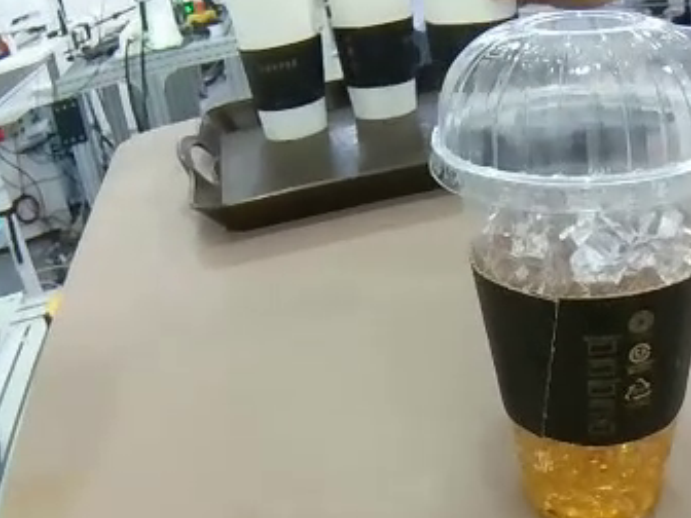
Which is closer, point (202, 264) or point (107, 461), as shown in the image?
point (107, 461)

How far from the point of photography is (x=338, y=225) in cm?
52.9

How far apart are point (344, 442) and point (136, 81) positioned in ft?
7.023

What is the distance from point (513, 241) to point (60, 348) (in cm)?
34.0

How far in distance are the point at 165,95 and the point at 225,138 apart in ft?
5.528

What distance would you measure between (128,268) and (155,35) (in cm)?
191.4

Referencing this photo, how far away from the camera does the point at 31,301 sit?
0.829 metres

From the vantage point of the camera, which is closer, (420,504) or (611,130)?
(611,130)

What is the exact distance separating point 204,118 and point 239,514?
513 millimetres

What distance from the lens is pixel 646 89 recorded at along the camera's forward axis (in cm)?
17.9

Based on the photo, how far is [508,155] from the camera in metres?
0.190

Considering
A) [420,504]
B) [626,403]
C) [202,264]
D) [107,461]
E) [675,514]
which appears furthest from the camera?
[202,264]

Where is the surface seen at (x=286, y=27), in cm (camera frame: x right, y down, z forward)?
(-5.6, -20.6, 64.3)

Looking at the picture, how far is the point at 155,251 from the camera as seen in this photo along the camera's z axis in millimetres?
547

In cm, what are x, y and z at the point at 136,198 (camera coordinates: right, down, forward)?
(-19.0, -5.7, 66.1)

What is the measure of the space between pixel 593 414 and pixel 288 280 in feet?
0.921

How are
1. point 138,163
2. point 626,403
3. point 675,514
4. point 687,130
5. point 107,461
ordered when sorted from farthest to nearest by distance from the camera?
1. point 138,163
2. point 107,461
3. point 675,514
4. point 626,403
5. point 687,130

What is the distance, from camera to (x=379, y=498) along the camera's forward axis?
293 millimetres

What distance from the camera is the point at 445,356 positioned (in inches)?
14.56

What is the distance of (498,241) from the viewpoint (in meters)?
0.204

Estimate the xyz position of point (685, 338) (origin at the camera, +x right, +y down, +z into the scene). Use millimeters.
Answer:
(104, 23, 210)

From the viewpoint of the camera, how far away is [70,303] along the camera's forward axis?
49.8cm
